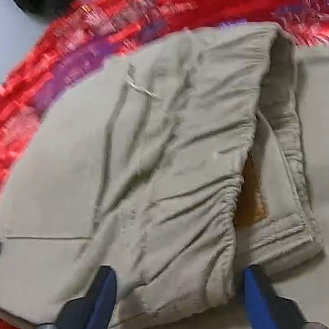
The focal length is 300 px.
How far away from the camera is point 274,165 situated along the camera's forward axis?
130 mm

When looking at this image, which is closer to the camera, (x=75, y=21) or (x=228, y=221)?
(x=228, y=221)

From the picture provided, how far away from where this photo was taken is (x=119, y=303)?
0.123 meters

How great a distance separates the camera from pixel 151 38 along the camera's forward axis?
0.354m

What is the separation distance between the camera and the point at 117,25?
1.492 feet

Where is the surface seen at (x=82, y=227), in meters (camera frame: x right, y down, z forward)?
(-0.045, 0.034, 0.160)

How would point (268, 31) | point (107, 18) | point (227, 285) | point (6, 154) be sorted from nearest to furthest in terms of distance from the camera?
point (227, 285), point (268, 31), point (6, 154), point (107, 18)

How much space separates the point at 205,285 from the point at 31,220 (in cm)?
13.4

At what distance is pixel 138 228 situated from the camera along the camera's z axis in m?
0.137

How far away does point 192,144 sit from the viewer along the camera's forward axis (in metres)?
0.146

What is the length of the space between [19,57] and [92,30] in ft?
7.635

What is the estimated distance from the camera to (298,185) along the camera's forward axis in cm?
12.5

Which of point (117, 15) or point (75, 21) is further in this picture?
point (75, 21)

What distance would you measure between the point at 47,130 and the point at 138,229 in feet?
0.475

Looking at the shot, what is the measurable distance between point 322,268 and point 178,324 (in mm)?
69

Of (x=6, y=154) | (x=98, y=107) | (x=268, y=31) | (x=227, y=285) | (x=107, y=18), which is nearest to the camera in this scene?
(x=227, y=285)

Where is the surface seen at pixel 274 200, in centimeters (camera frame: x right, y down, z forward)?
(4.7, 1.5, 12.3)

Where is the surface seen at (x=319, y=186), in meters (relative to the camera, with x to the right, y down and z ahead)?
(0.070, 0.009, 0.124)

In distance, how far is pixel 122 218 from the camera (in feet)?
0.486

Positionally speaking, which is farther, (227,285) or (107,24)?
(107,24)

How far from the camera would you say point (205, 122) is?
149 millimetres

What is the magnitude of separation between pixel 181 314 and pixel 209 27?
0.280 metres

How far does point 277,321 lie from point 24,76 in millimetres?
684
